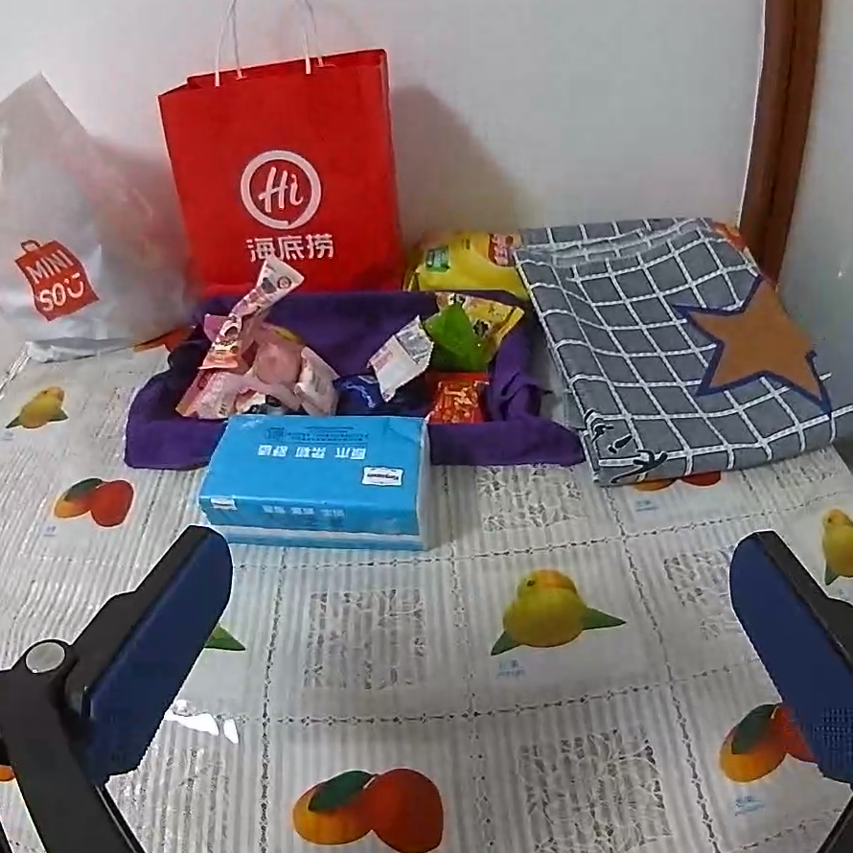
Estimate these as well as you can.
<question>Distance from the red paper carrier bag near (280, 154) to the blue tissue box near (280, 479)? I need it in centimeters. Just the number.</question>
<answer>32.1</answer>
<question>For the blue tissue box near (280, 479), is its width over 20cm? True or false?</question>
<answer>False.</answer>
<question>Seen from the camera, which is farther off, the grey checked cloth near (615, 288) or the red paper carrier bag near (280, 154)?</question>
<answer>grey checked cloth</answer>
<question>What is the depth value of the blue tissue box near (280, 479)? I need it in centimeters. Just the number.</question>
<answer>37.5</answer>
